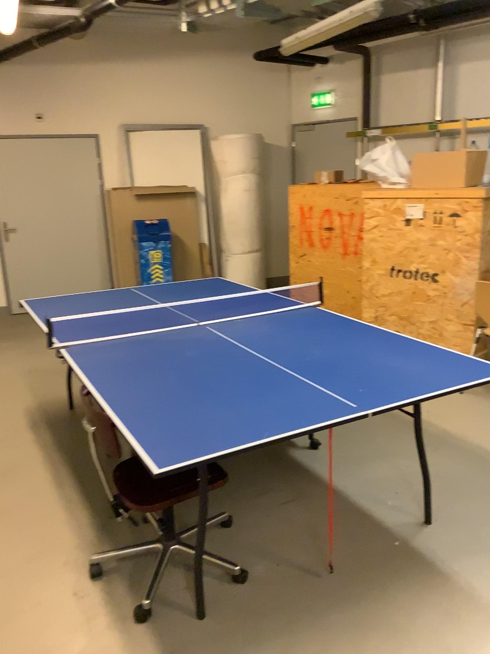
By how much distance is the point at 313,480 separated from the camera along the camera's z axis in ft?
9.70

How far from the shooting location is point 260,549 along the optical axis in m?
2.41

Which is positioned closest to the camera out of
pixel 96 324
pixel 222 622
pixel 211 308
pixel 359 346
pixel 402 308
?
pixel 222 622

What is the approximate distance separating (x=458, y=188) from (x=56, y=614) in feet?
11.8

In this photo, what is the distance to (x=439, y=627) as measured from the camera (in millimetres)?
1986

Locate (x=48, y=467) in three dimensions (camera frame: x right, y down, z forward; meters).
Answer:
(-1.09, 0.77, 3.16)

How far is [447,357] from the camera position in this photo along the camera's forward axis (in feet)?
8.22

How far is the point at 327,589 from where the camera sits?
216 cm

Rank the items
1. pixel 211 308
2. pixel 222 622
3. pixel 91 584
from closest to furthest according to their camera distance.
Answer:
pixel 222 622 → pixel 91 584 → pixel 211 308

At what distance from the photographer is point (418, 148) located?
4339mm

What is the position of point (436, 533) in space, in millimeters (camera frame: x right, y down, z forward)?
(834, 898, 2484)

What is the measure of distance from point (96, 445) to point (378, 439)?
160 cm

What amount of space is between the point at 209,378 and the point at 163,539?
0.68m

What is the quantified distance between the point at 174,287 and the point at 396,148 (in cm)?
205

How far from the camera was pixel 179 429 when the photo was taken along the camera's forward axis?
1.86 metres

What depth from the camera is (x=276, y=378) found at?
228 centimetres

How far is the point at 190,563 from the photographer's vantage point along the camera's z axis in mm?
2223

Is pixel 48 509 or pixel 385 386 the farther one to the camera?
pixel 48 509

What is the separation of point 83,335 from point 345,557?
157 cm

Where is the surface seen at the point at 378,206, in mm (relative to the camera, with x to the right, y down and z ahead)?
(1074, -969, 4573)

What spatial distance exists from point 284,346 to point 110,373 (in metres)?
0.82

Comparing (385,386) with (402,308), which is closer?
(385,386)

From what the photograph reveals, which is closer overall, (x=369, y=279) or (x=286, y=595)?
(x=286, y=595)
